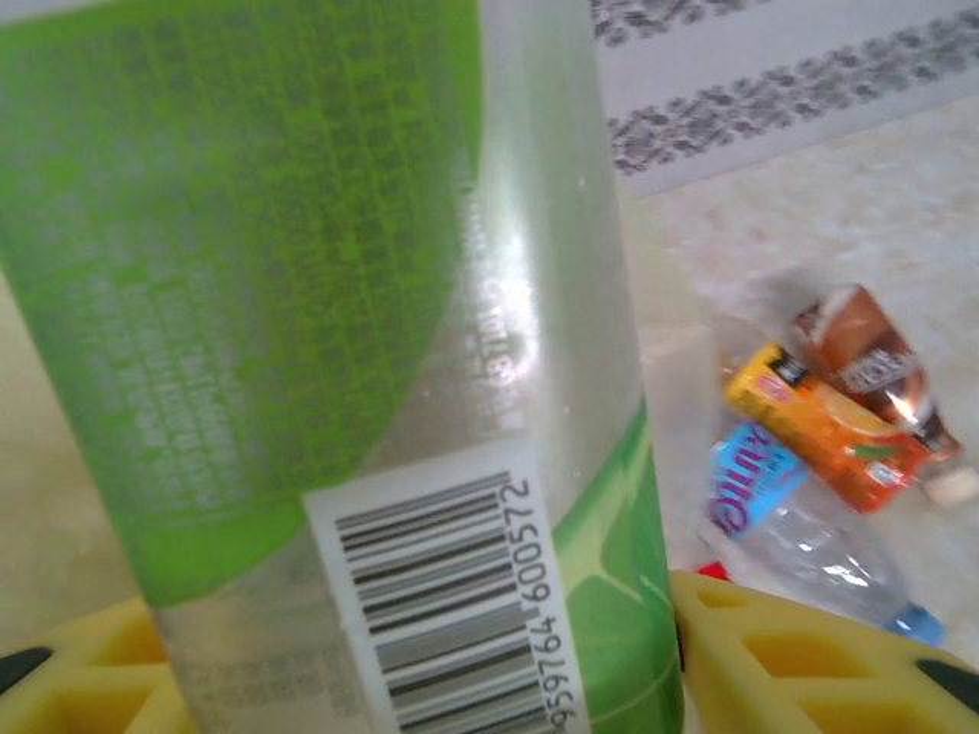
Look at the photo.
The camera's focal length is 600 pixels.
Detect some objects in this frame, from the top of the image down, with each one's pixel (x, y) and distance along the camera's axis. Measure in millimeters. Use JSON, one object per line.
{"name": "orange juice box", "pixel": [868, 461], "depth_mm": 385}
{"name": "clear plastic water bottle", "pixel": [764, 497], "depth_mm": 374}

